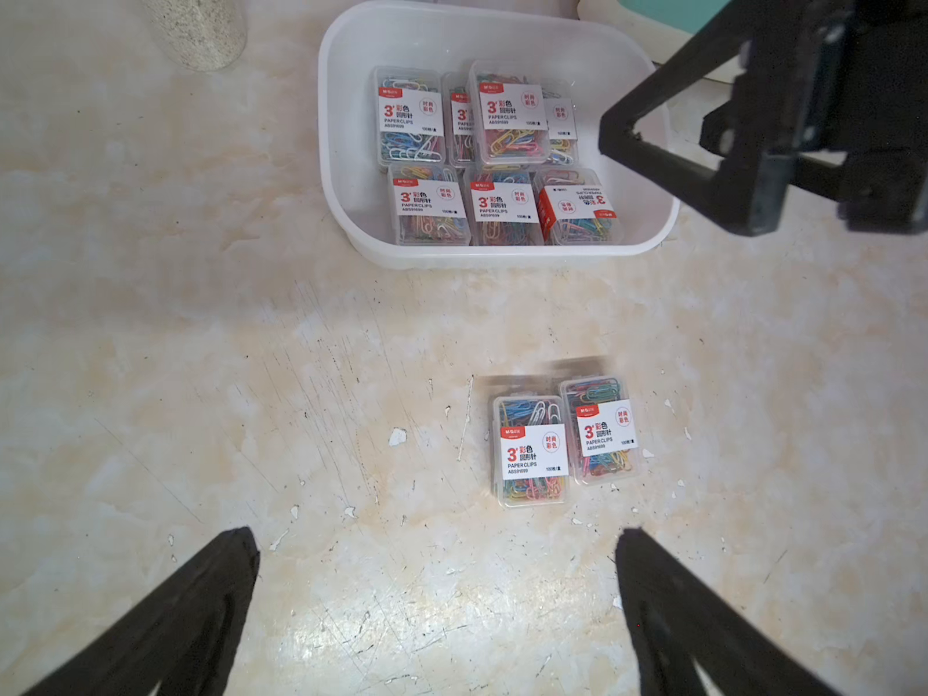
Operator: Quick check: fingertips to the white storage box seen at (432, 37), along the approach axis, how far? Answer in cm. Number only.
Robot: 26.7
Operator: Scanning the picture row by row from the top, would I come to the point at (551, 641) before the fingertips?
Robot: no
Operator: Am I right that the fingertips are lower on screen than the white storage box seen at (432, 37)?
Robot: yes
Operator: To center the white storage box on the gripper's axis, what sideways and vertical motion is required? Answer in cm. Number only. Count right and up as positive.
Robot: (0.5, 14.0)
